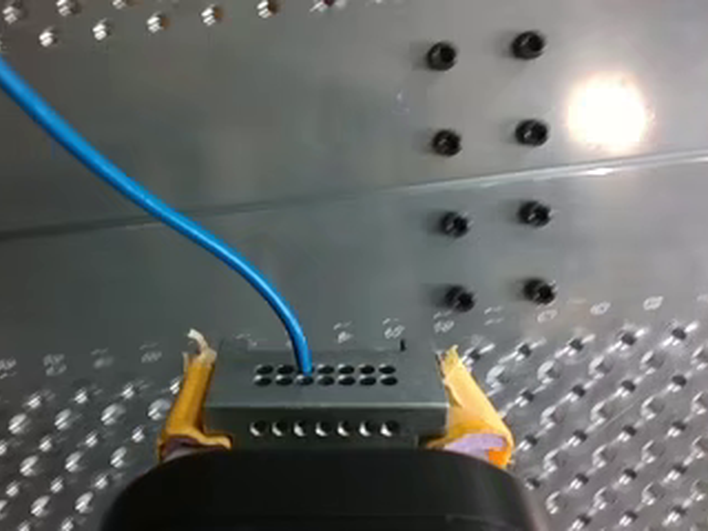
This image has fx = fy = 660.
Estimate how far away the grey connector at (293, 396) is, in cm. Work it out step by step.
True span ≈ 4.0 cm
Edge pixels: (210, 392), (446, 404)
Apparent span = √((446 − 210)² + (404 − 392)²) = 236 px
Depth = focal length × true span ÷ apparent span = 660 × 4.0 ÷ 236 = 11.2 cm
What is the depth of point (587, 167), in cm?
24.6
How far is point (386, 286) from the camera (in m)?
0.26
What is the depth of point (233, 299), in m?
0.26
